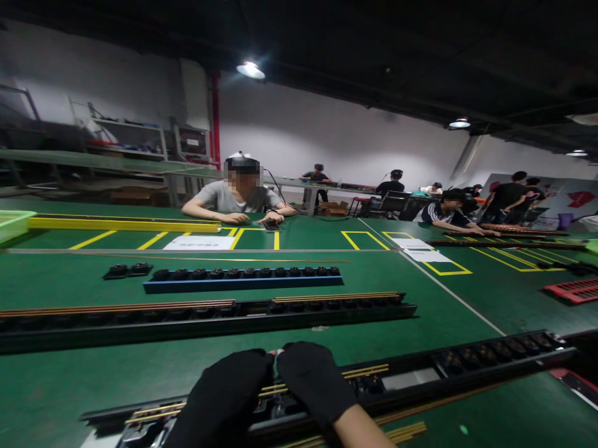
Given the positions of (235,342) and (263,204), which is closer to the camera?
(235,342)

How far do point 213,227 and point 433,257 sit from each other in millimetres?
1112

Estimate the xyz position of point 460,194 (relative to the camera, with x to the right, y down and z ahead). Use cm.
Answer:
(148.3, -36.6, 152.5)

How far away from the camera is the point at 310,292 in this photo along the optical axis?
0.606m

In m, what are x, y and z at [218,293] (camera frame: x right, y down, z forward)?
(-0.217, 0.264, 0.616)

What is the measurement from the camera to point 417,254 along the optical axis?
0.901 meters

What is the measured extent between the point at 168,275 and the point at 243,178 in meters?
0.946

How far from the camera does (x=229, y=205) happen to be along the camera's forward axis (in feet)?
4.787

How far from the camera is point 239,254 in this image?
77.2 cm

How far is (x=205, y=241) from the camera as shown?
3.101ft

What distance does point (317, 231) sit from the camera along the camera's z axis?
44.02 inches

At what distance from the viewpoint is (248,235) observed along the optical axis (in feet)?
3.416

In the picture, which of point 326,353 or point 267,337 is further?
point 267,337

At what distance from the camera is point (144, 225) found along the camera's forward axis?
1.018 metres

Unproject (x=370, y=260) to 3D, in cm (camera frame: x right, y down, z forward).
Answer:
(31.4, 21.2, 80.5)

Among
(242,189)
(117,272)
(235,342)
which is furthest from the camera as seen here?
(242,189)

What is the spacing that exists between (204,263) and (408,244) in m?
0.975

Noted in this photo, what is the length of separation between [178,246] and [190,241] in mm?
66

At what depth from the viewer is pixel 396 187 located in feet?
10.794

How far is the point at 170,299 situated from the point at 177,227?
541 mm

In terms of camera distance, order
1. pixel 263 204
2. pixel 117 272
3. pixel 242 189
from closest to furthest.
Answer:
pixel 117 272 → pixel 242 189 → pixel 263 204

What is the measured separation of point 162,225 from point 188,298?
22.29 inches

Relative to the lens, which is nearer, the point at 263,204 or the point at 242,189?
the point at 242,189
